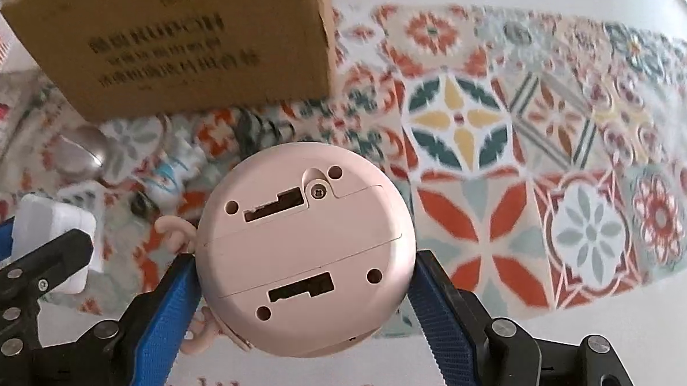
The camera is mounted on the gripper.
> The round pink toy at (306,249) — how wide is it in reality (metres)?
about 0.066 meters
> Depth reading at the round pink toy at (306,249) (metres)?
about 0.099 meters
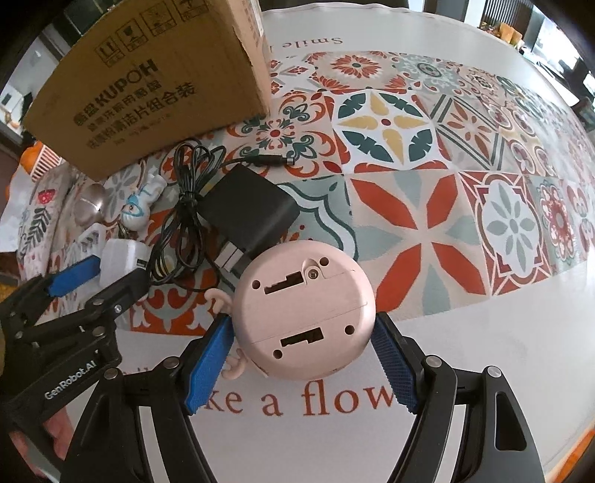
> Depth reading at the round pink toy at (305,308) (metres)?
about 0.099 meters
